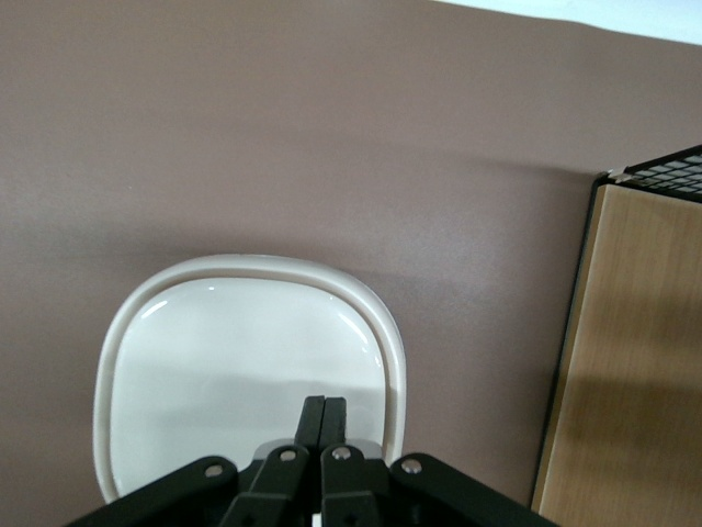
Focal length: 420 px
Does the trash can near <377, 328> appear closer to the camera than the wooden box near <626, 362> in this picture? Return a boolean.
=> True
Depth to the cream-white lid near <242, 362>, please. Give it in cm.
=> 17.1 centimeters.
Give the depth of pixel <683, 204> relative to the camera. Give it in cm.
=> 30.1 centimeters.
How far is pixel <325, 468> from me, looking through this camera, in cm?
=> 10.4 centimeters.
